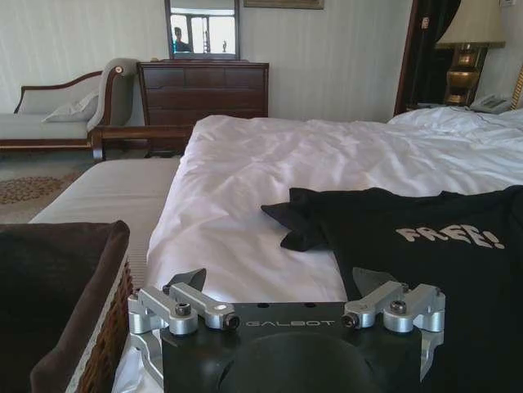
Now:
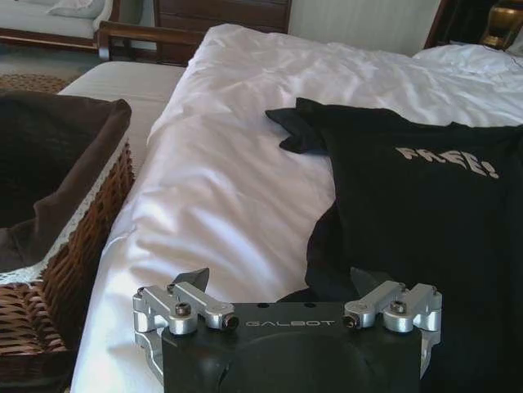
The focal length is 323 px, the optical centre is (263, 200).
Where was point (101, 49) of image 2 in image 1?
[95, 150]
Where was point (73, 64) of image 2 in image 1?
[68, 163]
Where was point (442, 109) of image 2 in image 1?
[429, 177]
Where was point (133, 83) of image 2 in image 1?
[127, 181]
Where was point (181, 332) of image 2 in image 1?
moved
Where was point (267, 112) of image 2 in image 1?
[263, 207]
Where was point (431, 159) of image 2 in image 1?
[433, 238]
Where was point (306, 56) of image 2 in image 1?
[290, 139]
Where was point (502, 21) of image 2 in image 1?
[460, 82]
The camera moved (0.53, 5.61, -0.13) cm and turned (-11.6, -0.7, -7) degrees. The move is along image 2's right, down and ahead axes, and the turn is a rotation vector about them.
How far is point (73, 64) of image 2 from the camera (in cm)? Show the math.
Match in image 1: (68, 163)
Lens distortion: small
With the camera's turn undone = (68, 163) rotated by (11.6, 0.7, 7) degrees = (74, 70)
Parallax in y = 70 − 64 = 6 px, too small to triangulate
Depth ≈ 272.8 cm
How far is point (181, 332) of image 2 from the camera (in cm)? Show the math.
Match in image 1: it moved, so can't triangulate
Depth ≈ 12.1 cm
